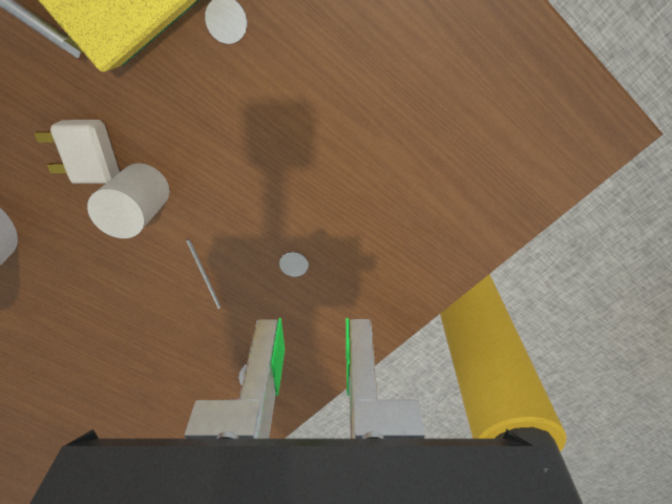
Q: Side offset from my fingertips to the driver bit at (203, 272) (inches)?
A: left by 4.0 in
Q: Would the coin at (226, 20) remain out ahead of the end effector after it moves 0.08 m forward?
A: yes
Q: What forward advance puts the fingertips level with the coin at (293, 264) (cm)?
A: 16.3 cm
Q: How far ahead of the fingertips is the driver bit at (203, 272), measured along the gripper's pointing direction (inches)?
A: 6.5 in
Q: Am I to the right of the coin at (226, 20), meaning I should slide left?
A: yes
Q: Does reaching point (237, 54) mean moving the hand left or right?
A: left
